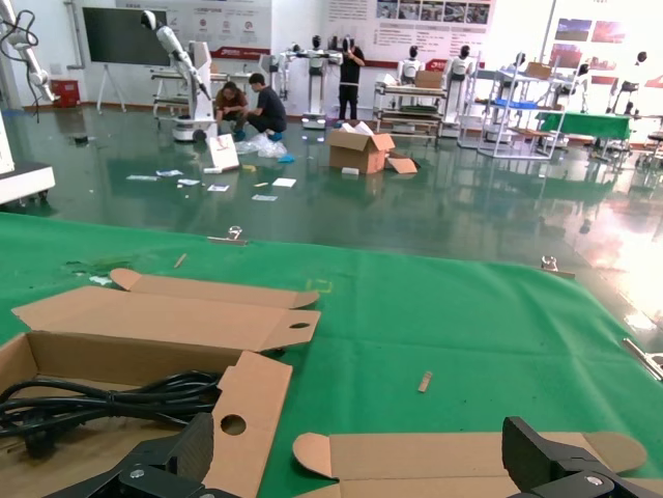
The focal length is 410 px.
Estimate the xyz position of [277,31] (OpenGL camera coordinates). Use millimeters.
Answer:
(-758, 2942, -5395)

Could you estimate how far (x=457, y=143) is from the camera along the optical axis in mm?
5382

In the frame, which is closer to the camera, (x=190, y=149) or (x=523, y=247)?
(x=523, y=247)

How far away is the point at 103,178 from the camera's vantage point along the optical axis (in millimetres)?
3476

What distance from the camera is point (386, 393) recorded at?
0.427 m

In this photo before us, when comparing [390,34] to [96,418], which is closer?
[96,418]

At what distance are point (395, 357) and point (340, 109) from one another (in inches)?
221.51

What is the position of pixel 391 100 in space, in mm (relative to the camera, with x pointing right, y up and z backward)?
(766, 2023, -5411)

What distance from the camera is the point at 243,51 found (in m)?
5.432

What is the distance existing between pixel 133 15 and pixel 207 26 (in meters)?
0.938

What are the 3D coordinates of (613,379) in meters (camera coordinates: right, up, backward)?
(0.323, -0.147, -0.463)

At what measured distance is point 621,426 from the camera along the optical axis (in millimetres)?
400

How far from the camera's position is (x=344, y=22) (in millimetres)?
5372

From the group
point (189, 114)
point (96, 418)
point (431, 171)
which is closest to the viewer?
point (96, 418)

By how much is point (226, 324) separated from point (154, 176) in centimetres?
357.4

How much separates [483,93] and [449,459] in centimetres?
574.1

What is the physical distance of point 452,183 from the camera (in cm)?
396.7

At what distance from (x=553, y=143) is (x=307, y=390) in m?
5.342

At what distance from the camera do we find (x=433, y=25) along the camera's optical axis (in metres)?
5.269

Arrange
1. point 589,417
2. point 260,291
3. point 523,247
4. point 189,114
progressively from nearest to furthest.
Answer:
point 589,417 < point 260,291 < point 523,247 < point 189,114

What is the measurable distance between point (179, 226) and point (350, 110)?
142.61 inches

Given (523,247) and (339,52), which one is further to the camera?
(339,52)

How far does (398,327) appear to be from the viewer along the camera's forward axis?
53.8 cm
